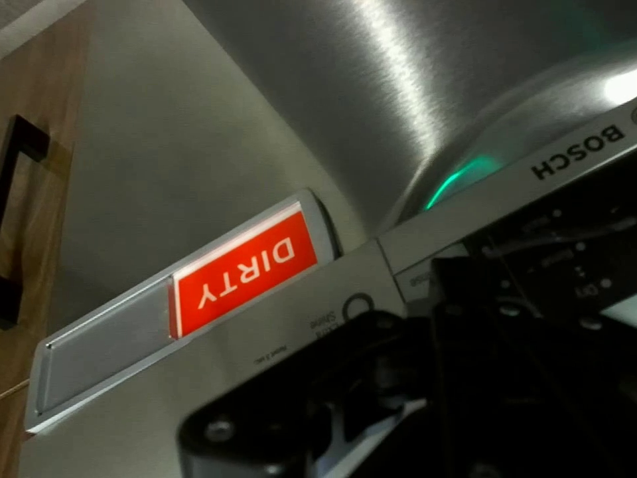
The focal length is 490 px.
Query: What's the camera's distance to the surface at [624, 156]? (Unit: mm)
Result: Estimated at 166 millimetres.
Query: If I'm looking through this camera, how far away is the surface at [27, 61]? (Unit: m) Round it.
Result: Maybe 0.66 metres.
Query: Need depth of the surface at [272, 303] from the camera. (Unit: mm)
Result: The depth is 212 millimetres.
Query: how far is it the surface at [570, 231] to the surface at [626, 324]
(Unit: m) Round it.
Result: About 0.06 metres apart.
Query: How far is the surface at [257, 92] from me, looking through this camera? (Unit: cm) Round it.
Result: I'd estimate 33 centimetres.
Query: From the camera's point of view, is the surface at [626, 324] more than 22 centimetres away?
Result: No
